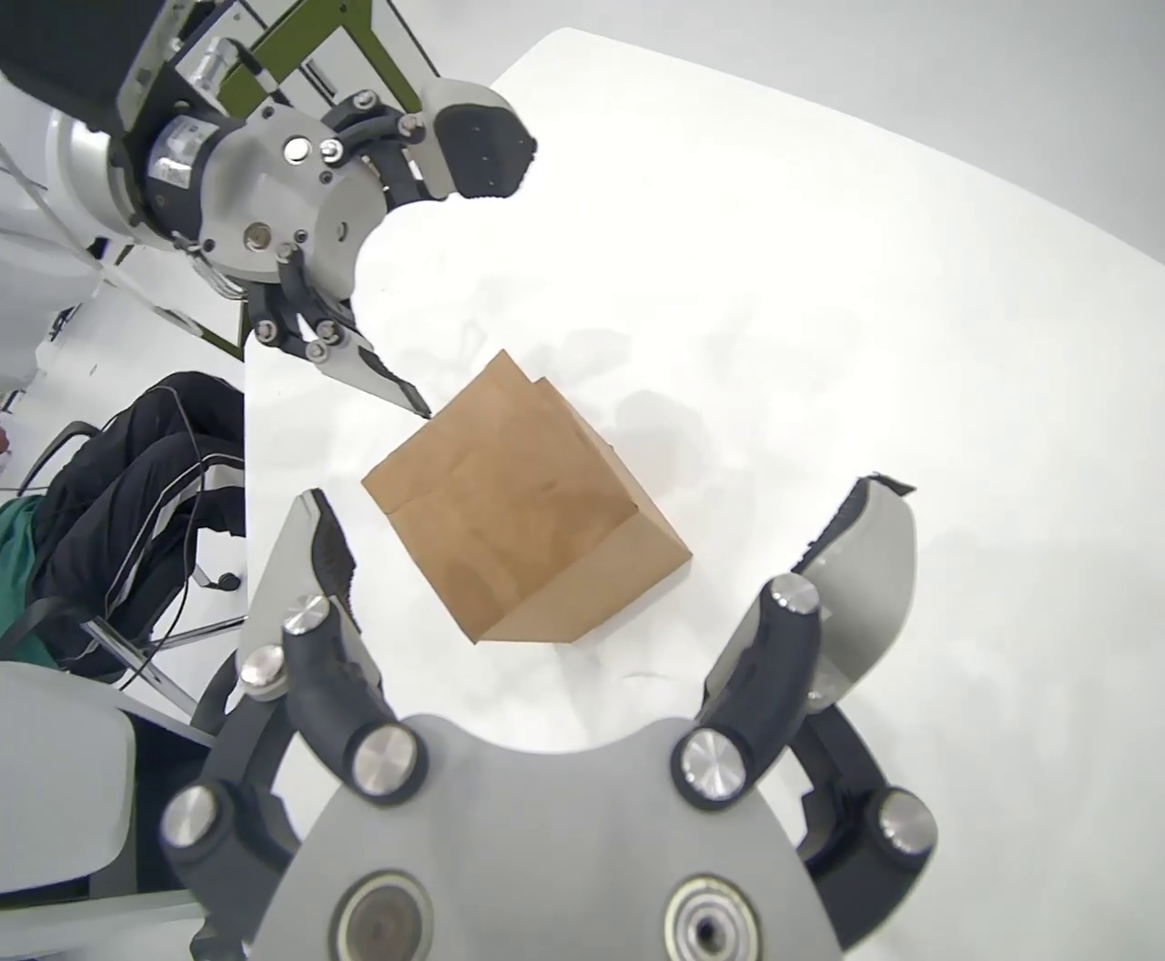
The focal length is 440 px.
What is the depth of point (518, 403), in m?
0.190
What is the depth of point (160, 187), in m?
0.177
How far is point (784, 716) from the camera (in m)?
0.062
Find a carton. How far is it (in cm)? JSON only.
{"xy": [517, 516], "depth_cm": 17.9}
